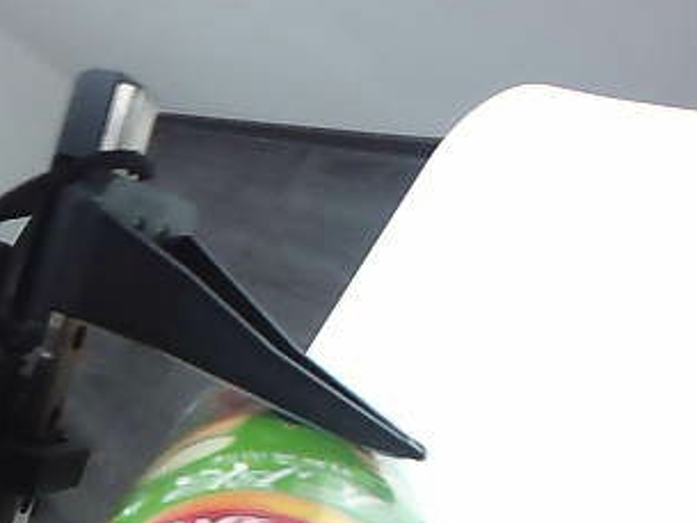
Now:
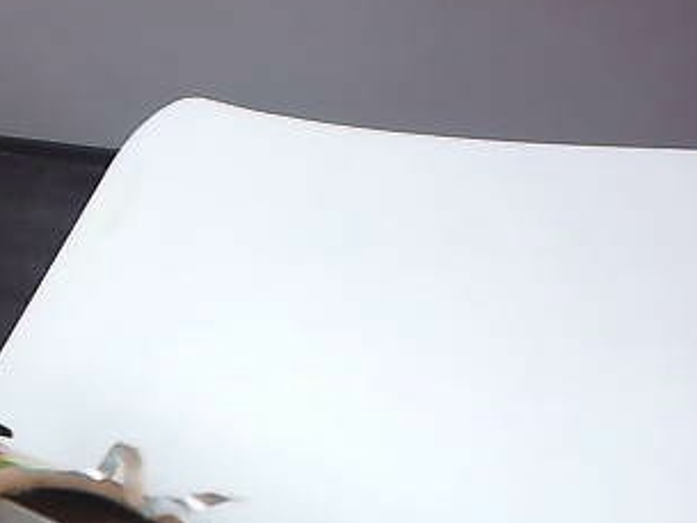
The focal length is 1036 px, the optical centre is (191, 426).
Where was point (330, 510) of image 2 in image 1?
out of view
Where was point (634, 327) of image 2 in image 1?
out of view
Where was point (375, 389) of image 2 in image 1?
out of view
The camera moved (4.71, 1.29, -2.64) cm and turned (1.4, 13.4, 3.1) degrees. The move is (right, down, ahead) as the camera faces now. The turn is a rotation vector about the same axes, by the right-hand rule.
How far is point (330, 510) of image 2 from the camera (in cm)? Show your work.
Same point in image 1: out of view, so can't triangulate
Estimated depth: about 39.7 cm
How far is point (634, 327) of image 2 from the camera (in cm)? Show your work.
Same point in image 1: out of view, so can't triangulate
Estimated depth: about 34.6 cm
